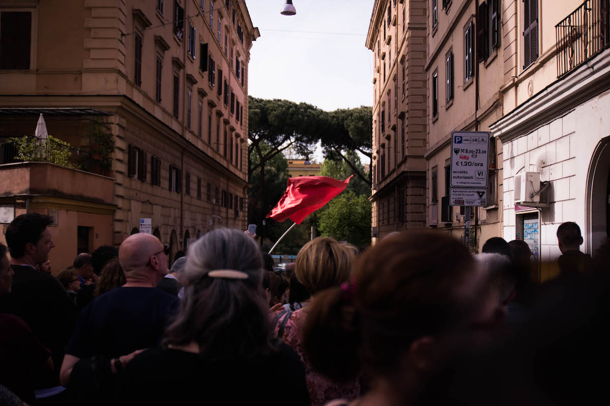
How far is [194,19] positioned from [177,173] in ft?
25.4

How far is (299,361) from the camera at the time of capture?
8.04ft

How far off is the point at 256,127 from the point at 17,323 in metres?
49.0

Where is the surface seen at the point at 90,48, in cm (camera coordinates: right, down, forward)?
(-646, -465, 1841)

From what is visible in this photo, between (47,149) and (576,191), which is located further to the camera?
(47,149)

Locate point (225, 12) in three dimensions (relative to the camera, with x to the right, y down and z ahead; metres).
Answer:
(-4.84, -11.59, 37.16)

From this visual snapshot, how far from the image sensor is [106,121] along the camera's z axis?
18.4 m

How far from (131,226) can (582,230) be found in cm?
1467

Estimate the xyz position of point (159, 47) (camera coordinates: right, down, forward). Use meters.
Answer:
(-5.50, -5.91, 23.14)

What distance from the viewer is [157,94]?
2295cm

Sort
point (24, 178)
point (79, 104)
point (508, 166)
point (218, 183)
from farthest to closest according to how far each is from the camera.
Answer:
point (218, 183)
point (79, 104)
point (24, 178)
point (508, 166)

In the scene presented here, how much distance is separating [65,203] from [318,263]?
13820mm

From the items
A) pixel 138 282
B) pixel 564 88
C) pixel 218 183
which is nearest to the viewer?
pixel 138 282

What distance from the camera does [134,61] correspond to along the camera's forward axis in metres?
20.0

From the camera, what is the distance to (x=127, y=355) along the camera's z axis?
3.19m

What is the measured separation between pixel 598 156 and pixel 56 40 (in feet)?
51.8

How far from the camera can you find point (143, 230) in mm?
16609

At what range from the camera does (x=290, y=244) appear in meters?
61.1

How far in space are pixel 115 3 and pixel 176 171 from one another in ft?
30.4

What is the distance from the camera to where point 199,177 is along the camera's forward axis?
3098cm

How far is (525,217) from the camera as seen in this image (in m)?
11.9

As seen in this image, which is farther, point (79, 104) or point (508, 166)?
point (79, 104)

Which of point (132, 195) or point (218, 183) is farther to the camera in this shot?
point (218, 183)
